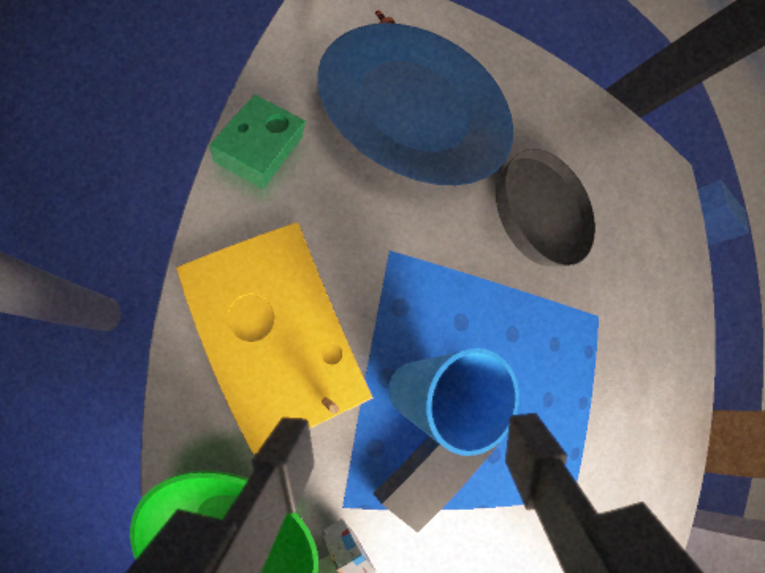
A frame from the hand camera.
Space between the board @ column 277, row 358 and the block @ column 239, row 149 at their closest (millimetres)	40
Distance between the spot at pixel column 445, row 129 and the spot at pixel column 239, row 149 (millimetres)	210
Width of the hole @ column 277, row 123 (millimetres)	20
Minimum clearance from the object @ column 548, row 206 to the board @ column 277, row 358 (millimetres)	192
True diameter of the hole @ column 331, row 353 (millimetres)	17
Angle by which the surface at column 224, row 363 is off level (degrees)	0
